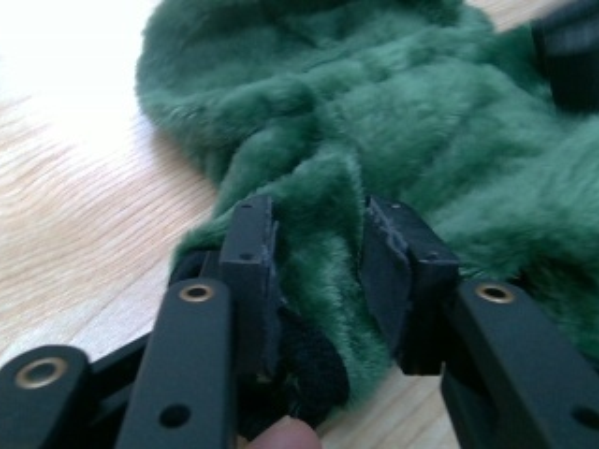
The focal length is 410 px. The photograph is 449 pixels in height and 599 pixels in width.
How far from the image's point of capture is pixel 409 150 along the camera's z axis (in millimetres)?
105

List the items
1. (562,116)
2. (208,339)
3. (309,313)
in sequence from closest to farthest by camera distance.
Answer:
(208,339) < (309,313) < (562,116)

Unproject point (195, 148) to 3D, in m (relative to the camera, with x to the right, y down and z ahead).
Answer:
(-0.032, -0.023, 0.121)

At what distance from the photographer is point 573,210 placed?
0.098m

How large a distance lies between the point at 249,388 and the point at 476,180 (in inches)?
2.96

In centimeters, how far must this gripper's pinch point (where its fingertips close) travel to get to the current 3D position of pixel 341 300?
2.3

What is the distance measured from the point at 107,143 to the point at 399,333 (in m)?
0.110

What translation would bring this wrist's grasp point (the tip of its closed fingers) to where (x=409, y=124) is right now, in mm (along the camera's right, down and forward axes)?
(26, -34, 1)

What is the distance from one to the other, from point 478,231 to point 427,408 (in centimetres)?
4.6

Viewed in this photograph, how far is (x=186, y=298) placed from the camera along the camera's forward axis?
0.214 feet

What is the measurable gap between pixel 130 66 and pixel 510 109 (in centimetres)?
13.2

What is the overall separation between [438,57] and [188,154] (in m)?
0.084

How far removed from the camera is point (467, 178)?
106mm

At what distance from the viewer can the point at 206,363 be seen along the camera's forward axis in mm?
53

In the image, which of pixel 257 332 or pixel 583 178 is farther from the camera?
pixel 583 178

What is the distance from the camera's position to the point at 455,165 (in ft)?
0.351

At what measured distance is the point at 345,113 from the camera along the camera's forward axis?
108mm

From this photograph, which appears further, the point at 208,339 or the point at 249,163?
the point at 249,163

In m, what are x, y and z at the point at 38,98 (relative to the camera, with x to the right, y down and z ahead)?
(-0.092, -0.045, 0.137)

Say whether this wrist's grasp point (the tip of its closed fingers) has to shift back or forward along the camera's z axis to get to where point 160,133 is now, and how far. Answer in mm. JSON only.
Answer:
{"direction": "forward", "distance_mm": 23}

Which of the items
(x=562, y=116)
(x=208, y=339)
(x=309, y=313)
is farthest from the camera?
(x=562, y=116)

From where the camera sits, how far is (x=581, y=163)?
105mm

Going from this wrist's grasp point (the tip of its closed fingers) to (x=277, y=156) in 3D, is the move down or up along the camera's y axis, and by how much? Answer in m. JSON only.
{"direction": "up", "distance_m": 0.023}

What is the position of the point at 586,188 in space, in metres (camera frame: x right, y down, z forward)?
(0.069, -0.009, 0.100)

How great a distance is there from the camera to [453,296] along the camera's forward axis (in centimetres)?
7.1

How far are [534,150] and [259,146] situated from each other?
71 millimetres

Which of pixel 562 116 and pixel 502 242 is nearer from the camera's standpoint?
pixel 502 242
